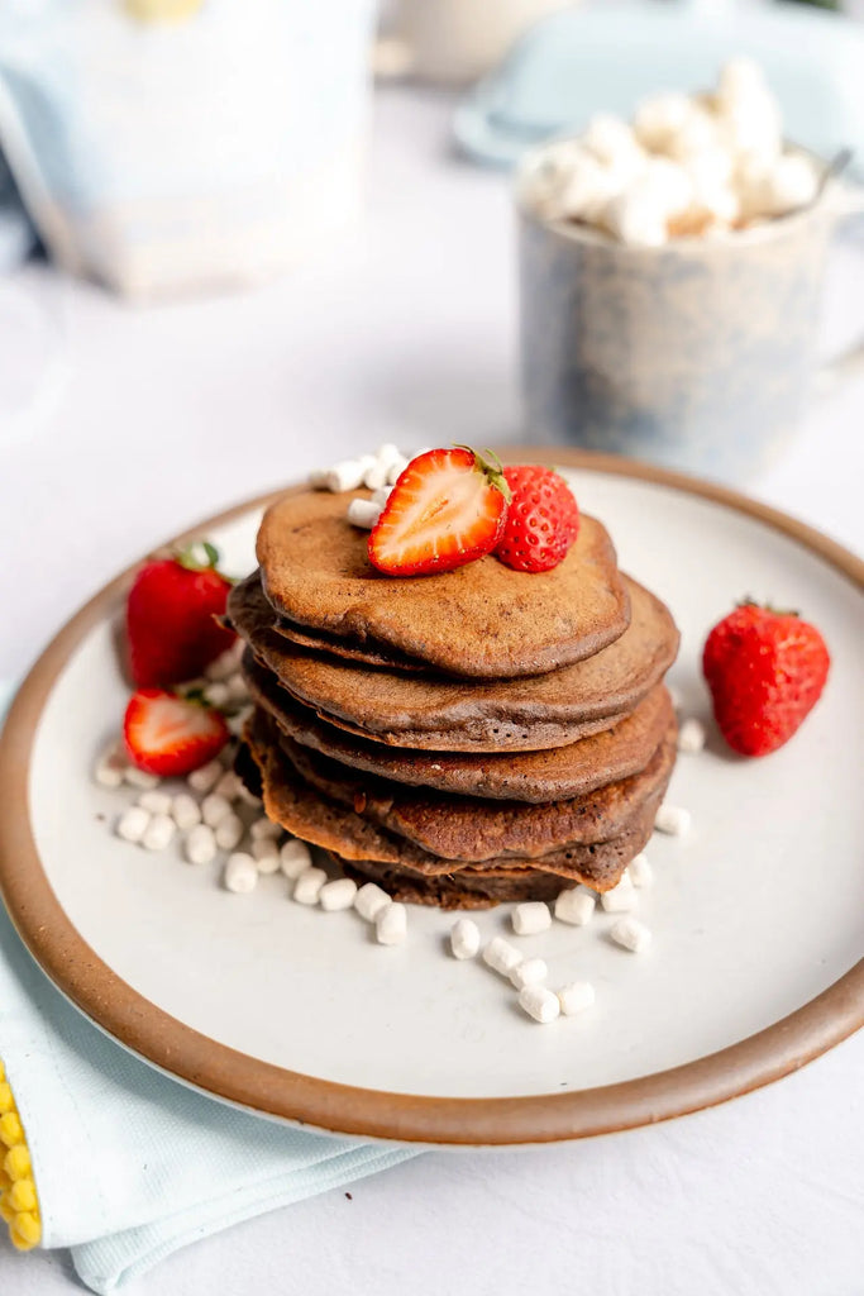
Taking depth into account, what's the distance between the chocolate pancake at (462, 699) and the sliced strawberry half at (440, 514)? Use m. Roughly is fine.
0.05 m
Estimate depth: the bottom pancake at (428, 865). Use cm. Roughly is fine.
47 cm
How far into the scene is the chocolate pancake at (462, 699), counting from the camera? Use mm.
445 mm
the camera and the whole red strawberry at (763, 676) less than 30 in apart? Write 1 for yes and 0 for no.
1
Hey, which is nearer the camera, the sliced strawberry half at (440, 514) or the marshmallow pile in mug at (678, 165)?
the sliced strawberry half
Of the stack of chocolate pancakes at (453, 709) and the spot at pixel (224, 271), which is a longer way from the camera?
the spot at pixel (224, 271)
